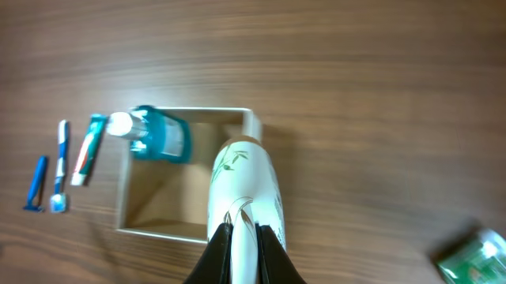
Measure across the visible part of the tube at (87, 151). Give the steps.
Real size ≈ 14.5 cm
Edge pixels: (77, 186), (100, 114)
Size in the image = sqrt((100 - 77)^2 + (186 - 114)^2) = 76 px
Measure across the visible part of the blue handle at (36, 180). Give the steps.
Real size ≈ 9.5 cm
Edge pixels: (29, 202), (45, 156)
Size in the image = sqrt((45 - 29)^2 + (202 - 156)^2) = 49 px
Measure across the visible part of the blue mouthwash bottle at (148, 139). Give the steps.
Real size ≈ 7.4 cm
Edge pixels: (147, 160), (152, 106)
Size in the image = sqrt((152 - 147)^2 + (160 - 106)^2) = 54 px
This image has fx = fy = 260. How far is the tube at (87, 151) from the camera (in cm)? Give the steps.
Distance from the camera = focal length * real size / size in the image = 260 * 14.5 / 76 = 49.6 cm
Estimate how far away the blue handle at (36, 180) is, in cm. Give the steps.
Distance from the camera = focal length * real size / size in the image = 260 * 9.5 / 49 = 50.4 cm
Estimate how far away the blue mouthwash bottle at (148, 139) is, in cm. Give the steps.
Distance from the camera = focal length * real size / size in the image = 260 * 7.4 / 54 = 35.6 cm
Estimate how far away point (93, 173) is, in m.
0.505
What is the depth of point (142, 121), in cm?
33.6
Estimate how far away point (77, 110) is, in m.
0.533
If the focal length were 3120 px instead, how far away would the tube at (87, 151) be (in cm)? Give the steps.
Distance from the camera = focal length * real size / size in the image = 3120 * 14.5 / 76 = 595.3 cm
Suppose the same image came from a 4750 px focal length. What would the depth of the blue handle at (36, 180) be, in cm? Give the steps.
Distance from the camera = focal length * real size / size in the image = 4750 * 9.5 / 49 = 920.9 cm
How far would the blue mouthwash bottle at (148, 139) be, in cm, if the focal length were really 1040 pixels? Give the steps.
Distance from the camera = focal length * real size / size in the image = 1040 * 7.4 / 54 = 142.5 cm
